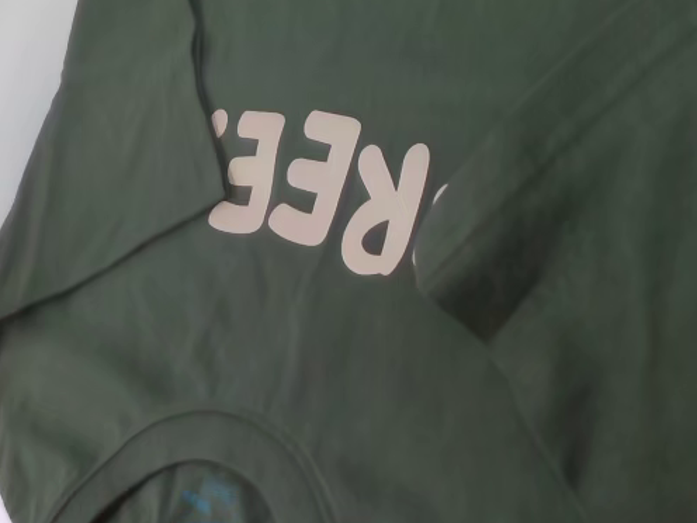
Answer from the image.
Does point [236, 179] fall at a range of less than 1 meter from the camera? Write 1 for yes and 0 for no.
1

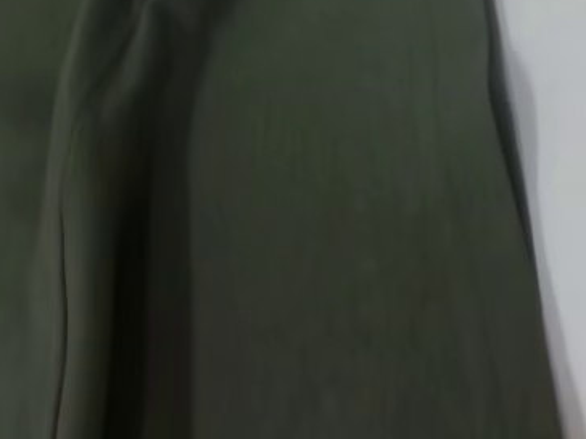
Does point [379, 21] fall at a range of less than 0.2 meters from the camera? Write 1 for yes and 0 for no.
0

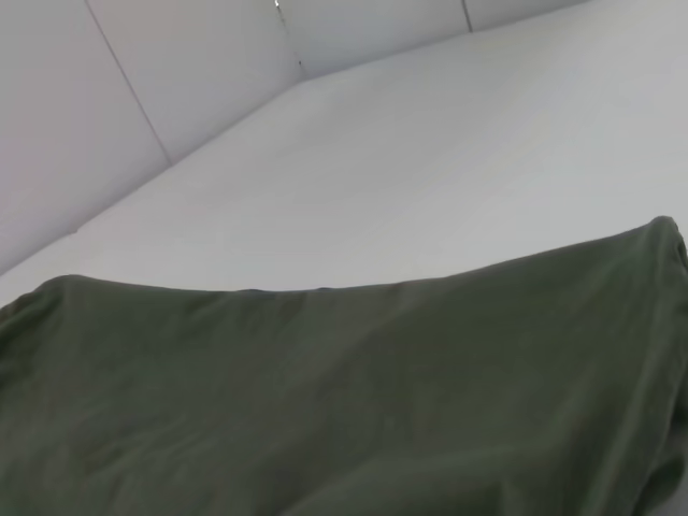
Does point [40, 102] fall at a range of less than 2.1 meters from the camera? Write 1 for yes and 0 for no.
1

